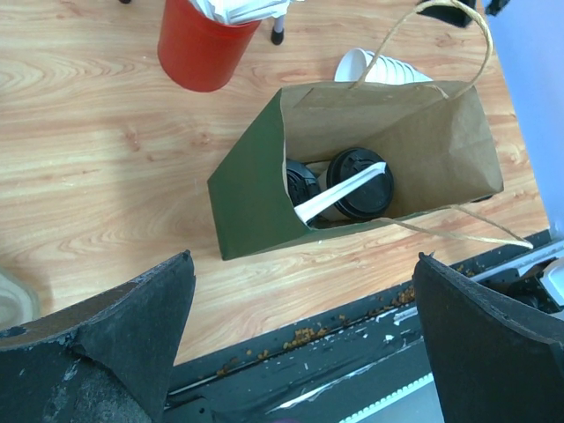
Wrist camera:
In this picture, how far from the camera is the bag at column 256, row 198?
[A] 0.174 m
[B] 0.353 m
B
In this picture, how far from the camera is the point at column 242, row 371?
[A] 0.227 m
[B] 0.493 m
B
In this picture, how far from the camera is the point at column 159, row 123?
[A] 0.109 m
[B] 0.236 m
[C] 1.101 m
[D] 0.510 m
D
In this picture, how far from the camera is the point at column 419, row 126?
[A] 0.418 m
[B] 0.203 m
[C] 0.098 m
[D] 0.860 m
A
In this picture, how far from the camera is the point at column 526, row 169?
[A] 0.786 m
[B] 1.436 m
A
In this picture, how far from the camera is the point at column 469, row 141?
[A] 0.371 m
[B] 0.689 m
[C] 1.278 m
A
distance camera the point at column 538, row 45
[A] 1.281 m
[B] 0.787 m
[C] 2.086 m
B
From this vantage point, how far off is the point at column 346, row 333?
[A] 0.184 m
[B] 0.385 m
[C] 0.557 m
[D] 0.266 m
C
